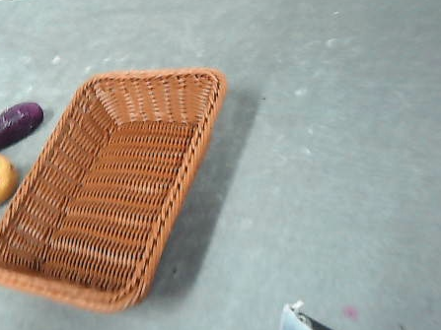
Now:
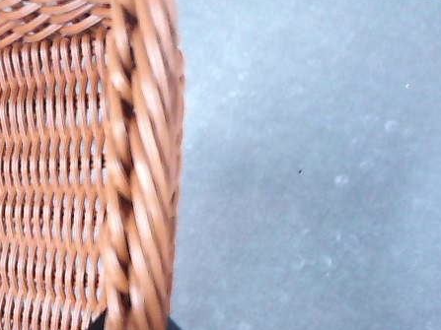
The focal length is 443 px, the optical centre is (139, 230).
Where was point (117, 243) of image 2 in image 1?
moved
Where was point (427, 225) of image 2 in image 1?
[387, 96]
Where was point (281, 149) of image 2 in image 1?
[244, 88]
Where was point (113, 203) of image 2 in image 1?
moved
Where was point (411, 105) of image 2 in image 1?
[345, 22]
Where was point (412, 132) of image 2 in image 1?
[352, 39]
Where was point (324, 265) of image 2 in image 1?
[303, 155]
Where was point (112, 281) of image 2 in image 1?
moved
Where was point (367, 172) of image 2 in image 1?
[322, 78]
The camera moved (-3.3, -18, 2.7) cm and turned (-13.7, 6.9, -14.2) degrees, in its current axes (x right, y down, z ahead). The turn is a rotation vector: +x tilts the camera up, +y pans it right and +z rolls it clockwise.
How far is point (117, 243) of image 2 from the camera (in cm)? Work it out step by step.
Same point in image 1: it moved, so can't triangulate
Depth by eye ~ 8.9 cm
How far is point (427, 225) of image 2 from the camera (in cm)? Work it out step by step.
Same point in image 1: (387, 96)
Lens distortion: small
Corrected for the turn = (387, 96) rotated by (13.7, -6.9, 14.2) degrees = (378, 47)
Parallax in y = 47 - 225 = -178 px
Pixels from centre = 47 - 230 = -183 px
Depth = (focal length * move down - pixels from centre * move ahead) / parallax = (443 * (-18) - (-183) * 2.7) / (-178) = (-7974 - (-494.1)) / (-178) = -7479.9 / (-178) = 42.0 cm
